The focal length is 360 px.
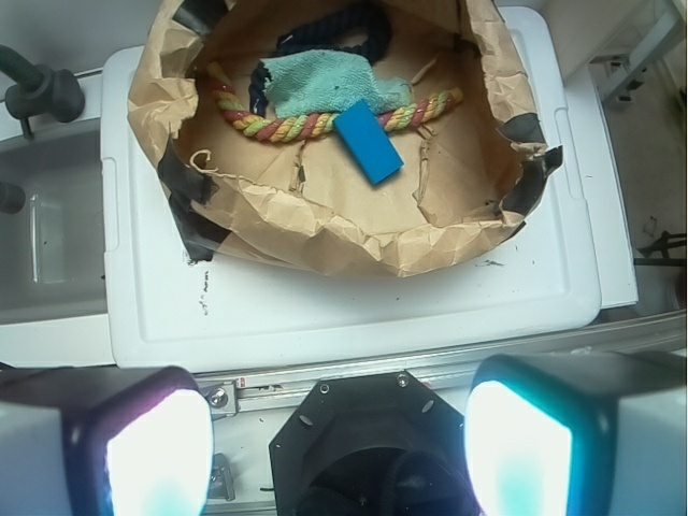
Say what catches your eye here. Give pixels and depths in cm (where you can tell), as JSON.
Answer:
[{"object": "block", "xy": [367, 142], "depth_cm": 28.6}, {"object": "bag", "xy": [355, 231]}]

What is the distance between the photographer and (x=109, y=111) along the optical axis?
328 mm

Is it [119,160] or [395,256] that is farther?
[119,160]

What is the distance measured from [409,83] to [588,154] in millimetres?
168

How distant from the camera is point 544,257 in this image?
0.963ft

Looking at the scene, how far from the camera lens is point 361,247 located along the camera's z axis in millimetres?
185

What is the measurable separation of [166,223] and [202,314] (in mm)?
87

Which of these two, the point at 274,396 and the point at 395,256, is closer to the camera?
the point at 395,256

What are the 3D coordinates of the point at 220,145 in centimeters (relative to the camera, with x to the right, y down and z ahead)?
(-9.2, -10.2, 30.4)

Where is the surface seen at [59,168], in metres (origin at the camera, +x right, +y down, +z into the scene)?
(-0.292, -0.104, 0.368)

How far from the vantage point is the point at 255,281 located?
30.2 centimetres

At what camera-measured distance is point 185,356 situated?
299 millimetres

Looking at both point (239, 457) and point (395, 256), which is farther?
point (239, 457)

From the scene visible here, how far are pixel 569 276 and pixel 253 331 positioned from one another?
0.271 metres

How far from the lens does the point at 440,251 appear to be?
190mm

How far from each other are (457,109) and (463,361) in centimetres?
21.2

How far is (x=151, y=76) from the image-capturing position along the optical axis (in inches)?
8.24

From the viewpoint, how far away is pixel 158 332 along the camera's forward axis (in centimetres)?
30.3
